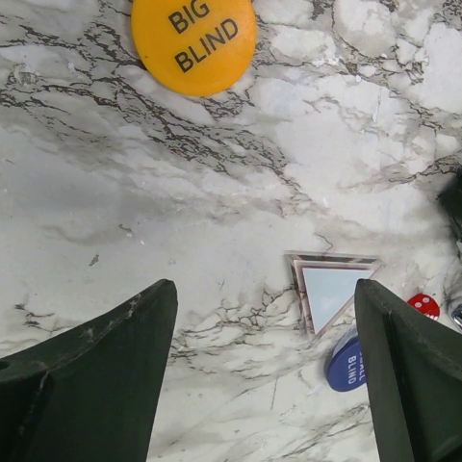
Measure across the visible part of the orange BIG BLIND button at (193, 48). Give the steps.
Actual size ≈ 4.6 cm
Opposite edges: (137, 48), (254, 48)
Apparent size = 254 - 137 = 117 px
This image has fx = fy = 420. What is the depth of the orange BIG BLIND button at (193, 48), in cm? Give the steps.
Depth = focal length × actual size / apparent size = 420 × 4.6 / 117 = 16.5 cm
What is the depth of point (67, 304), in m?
0.187
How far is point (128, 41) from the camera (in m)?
0.153
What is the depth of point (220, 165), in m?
0.191
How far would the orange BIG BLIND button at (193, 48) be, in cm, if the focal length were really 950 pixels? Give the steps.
Depth = focal length × actual size / apparent size = 950 × 4.6 / 117 = 37.4 cm
